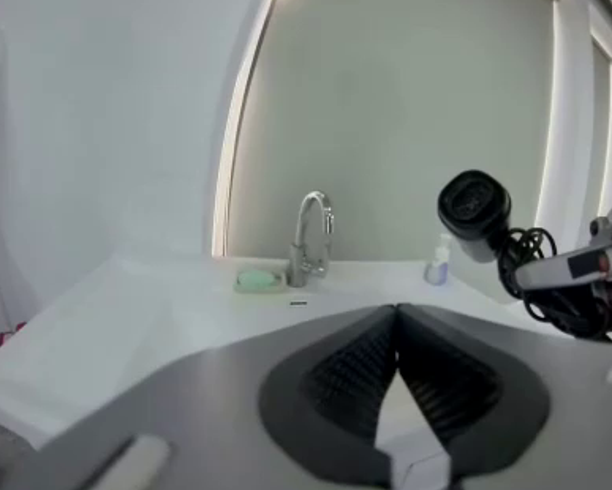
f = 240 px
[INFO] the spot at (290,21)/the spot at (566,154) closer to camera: the spot at (290,21)
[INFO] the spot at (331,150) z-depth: 75 cm
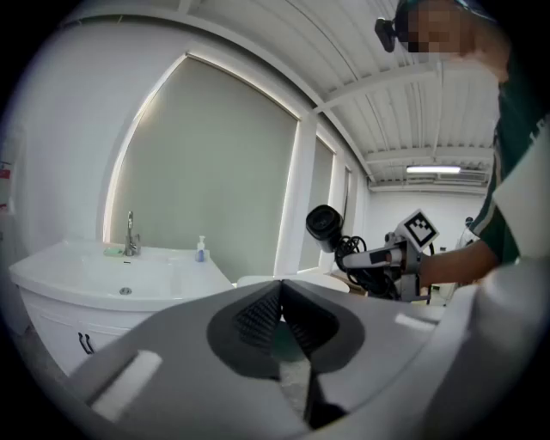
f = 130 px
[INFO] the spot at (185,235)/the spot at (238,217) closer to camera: the spot at (185,235)
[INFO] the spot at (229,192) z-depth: 106 cm
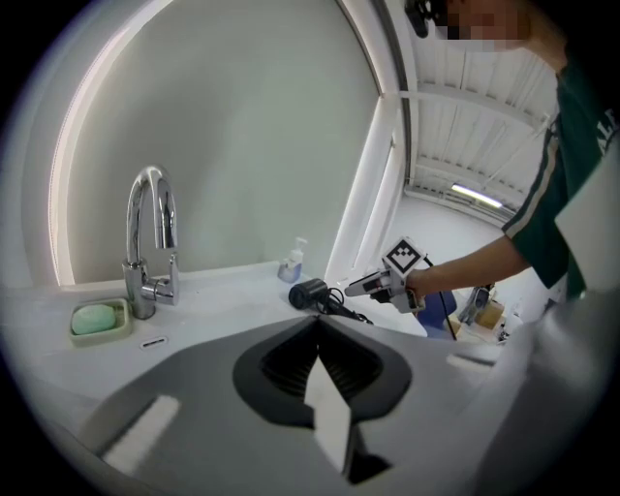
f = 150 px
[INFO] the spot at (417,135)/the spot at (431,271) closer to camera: the spot at (431,271)
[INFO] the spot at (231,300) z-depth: 32 cm
